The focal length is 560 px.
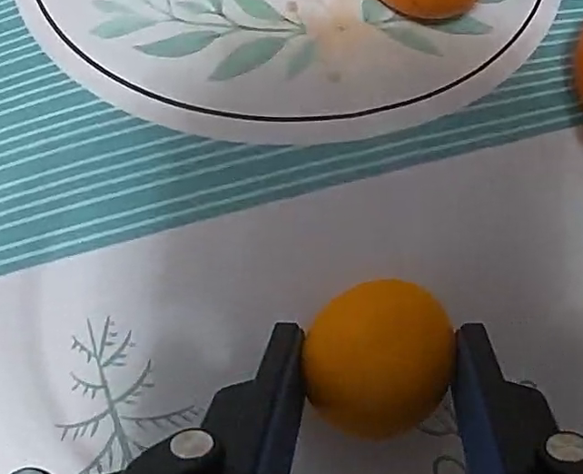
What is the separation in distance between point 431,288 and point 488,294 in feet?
0.051

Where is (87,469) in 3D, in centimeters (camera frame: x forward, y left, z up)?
(12.5, 5.2, -5.8)

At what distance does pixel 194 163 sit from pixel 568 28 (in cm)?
12.7

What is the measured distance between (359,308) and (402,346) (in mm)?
11

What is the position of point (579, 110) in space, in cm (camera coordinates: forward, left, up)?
(15.2, -8.8, 3.9)

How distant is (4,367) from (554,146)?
165 millimetres

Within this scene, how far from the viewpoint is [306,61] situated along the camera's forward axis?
5.96 inches

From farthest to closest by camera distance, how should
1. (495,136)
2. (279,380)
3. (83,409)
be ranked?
(495,136), (83,409), (279,380)

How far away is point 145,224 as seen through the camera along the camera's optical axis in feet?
0.457

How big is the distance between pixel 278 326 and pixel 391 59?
0.085 meters

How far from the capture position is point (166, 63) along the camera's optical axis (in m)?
0.150

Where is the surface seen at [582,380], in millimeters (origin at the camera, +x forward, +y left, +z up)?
(134, -78, -40)

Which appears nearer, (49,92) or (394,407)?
(394,407)

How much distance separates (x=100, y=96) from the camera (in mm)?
147

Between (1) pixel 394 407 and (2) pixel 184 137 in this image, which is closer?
(1) pixel 394 407

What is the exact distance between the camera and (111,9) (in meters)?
0.153

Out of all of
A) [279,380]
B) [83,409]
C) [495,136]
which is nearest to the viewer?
[279,380]

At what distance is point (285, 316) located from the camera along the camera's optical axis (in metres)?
0.136

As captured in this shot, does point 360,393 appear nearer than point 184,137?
Yes

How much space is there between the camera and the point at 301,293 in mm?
137

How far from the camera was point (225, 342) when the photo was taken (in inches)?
5.26

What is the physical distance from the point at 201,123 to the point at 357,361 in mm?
78

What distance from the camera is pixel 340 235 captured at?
0.462ft
